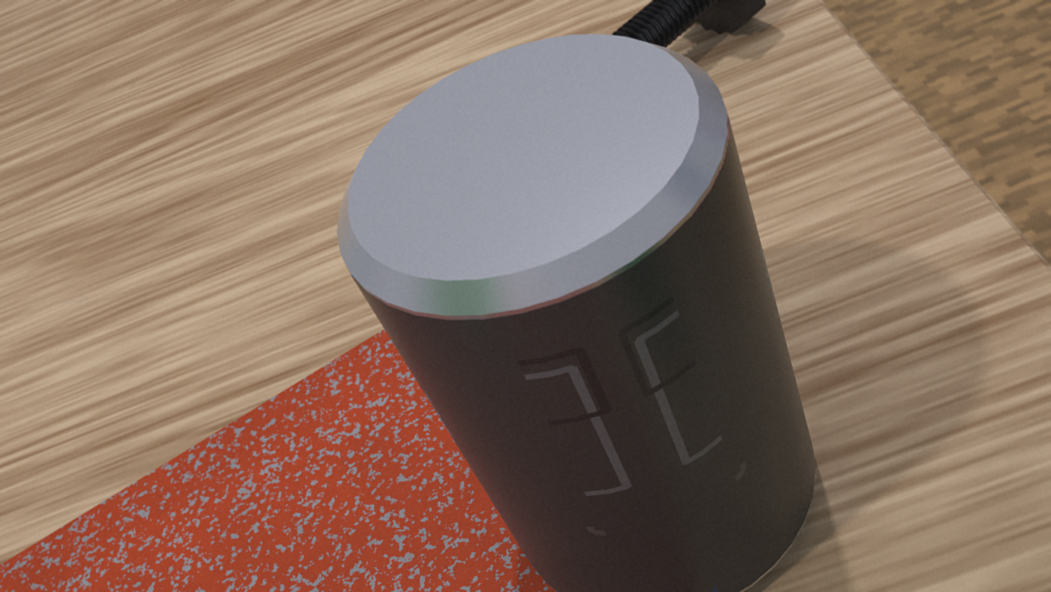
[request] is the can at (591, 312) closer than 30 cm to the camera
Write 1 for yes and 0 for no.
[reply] 1
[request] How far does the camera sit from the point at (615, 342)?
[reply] 18.1 cm
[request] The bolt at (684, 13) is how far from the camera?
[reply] 37.4 cm
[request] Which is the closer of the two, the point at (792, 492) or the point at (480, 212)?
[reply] The point at (480, 212)
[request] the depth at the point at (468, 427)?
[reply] 20.6 cm
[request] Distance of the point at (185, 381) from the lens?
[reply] 36.0 cm
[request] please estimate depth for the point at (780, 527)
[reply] 23.6 cm
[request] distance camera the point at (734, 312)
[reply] 19.6 cm
